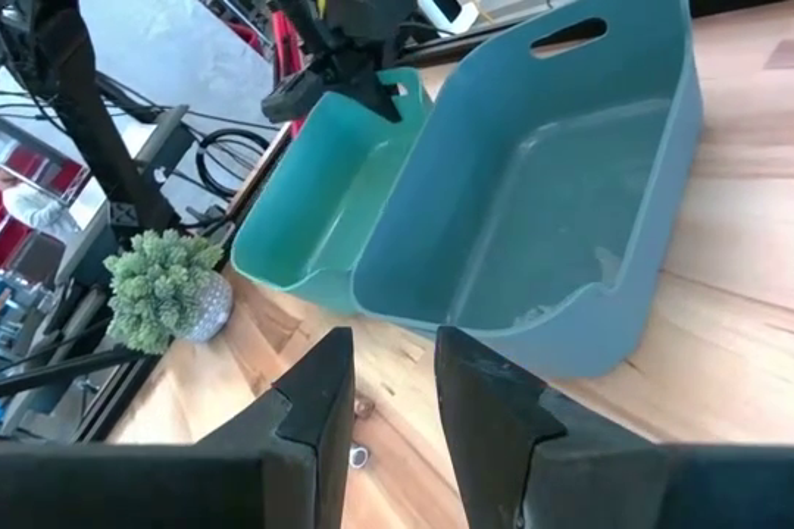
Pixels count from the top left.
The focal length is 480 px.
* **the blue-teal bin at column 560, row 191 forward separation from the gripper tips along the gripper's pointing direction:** 210 millimetres
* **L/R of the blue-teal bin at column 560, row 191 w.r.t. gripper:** right
